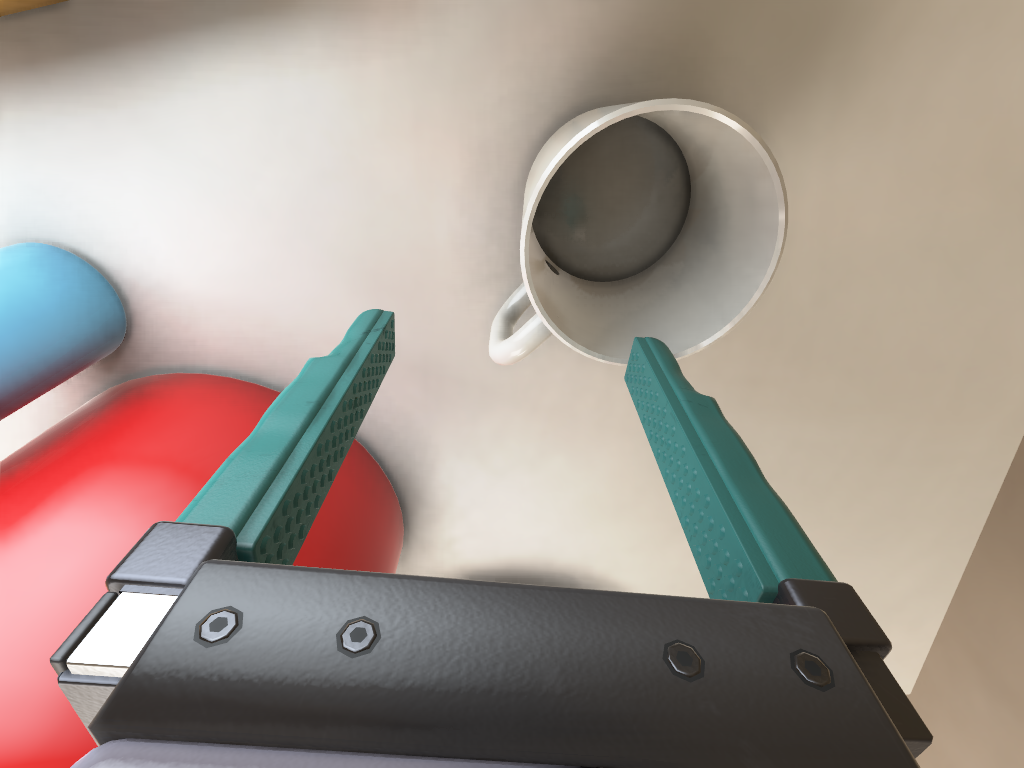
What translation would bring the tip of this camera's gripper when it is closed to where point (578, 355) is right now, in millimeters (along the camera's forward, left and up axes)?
(124, -40, 4)

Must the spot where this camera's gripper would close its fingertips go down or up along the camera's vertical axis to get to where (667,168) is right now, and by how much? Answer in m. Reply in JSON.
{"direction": "up", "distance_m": 0.091}

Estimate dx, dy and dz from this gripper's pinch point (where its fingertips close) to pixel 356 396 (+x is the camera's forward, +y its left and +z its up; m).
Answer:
(-0.043, 0.041, -0.016)

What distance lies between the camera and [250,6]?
210 mm

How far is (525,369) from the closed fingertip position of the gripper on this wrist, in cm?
13.0

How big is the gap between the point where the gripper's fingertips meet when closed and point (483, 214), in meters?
0.114

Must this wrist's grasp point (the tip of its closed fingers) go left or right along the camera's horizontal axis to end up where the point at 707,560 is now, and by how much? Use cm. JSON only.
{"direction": "right", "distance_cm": 3.9}

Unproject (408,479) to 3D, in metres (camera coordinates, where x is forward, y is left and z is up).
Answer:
(0.343, 0.073, -0.068)

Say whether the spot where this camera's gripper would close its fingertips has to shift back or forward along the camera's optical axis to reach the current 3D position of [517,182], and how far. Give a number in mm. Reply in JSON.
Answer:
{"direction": "forward", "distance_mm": 76}

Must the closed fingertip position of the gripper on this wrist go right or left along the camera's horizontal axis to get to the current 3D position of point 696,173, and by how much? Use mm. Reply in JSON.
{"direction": "right", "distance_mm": 85}

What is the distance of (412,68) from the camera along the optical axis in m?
0.221

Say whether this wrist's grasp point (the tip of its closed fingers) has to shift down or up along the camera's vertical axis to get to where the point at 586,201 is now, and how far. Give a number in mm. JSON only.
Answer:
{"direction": "up", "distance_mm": 78}

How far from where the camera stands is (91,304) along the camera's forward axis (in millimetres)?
257

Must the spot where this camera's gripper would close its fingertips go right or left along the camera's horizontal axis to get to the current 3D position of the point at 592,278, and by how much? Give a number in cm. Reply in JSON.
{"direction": "right", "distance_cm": 4.3}

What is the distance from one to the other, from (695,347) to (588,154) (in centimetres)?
11.2

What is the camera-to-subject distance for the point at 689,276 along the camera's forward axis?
0.221 m

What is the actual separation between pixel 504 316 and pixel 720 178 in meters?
0.110

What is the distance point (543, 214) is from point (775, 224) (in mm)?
115

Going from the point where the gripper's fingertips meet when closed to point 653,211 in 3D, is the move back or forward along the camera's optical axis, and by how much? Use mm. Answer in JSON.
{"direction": "forward", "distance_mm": 77}

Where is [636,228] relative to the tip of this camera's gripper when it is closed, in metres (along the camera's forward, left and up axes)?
(0.081, -0.064, 0.067)
